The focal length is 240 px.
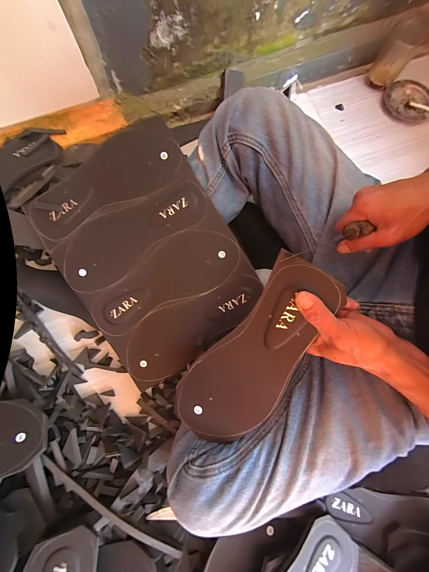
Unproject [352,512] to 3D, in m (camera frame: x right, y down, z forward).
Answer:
(0.211, 0.346, 0.372)

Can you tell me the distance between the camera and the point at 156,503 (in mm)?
361

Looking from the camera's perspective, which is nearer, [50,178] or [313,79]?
[50,178]

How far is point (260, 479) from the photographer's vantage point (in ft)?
0.910

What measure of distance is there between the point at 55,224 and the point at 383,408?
1.729 ft

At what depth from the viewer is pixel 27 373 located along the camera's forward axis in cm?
40.9

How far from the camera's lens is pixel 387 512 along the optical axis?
380 millimetres

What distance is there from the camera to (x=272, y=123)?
33.2 cm

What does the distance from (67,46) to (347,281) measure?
0.570m

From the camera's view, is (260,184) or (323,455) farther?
(260,184)

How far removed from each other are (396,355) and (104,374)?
0.430m

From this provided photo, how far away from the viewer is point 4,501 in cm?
33.5

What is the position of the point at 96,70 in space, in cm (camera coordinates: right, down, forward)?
(-21.3, -38.8, 43.8)

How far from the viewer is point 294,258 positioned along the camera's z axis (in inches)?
10.13

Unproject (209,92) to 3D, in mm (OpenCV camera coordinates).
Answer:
(-11, -423, 531)

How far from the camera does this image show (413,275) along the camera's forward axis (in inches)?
12.30

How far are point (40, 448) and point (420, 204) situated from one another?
0.559 metres

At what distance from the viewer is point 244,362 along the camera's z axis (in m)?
0.291

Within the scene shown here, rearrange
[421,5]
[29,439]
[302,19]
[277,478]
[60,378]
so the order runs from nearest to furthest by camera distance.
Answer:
1. [277,478]
2. [29,439]
3. [60,378]
4. [302,19]
5. [421,5]

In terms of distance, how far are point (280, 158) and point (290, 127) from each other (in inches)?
1.56

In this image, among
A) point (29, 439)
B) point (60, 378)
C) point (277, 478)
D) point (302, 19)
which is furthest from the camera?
point (302, 19)

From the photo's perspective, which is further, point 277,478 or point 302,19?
point 302,19

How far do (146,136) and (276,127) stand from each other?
18.9cm
